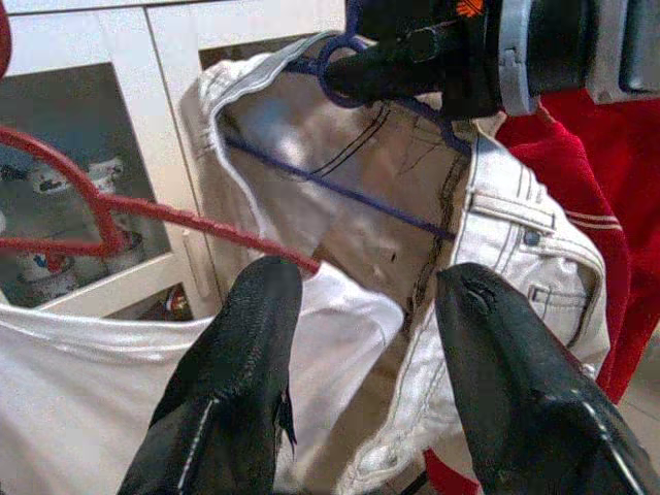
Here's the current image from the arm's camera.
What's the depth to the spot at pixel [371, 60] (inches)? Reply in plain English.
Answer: The z-distance from the camera to the spot at pixel [371, 60] is 9.0 in.
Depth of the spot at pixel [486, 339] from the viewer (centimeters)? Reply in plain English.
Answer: The spot at pixel [486, 339] lies at roughly 7.2 cm from the camera.
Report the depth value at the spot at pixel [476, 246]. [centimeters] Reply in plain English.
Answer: The z-distance from the camera to the spot at pixel [476, 246] is 24.2 cm.
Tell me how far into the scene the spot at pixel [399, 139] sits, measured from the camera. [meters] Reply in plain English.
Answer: The spot at pixel [399, 139] appears at a camera distance of 0.291 m.
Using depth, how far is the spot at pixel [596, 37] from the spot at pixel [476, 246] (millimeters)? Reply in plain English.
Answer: A string stretched from the spot at pixel [596, 37] to the spot at pixel [476, 246] would measure 114 mm.
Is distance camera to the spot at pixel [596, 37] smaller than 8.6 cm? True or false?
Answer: false
